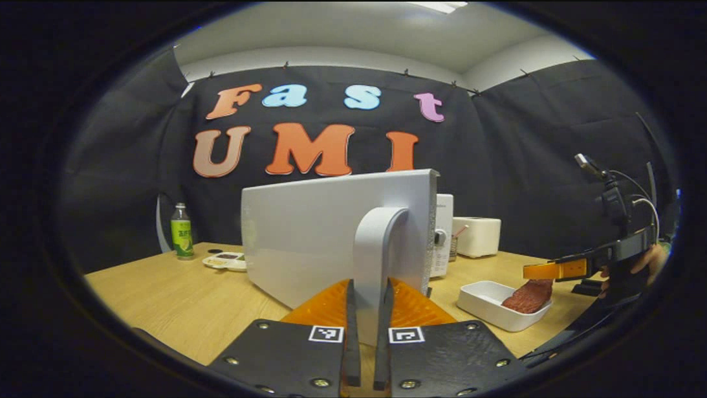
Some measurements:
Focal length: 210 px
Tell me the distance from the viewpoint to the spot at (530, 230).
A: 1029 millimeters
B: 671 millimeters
B
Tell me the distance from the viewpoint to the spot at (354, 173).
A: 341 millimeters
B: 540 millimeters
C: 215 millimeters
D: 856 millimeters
D
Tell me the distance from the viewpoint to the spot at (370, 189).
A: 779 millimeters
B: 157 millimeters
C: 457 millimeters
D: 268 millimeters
B
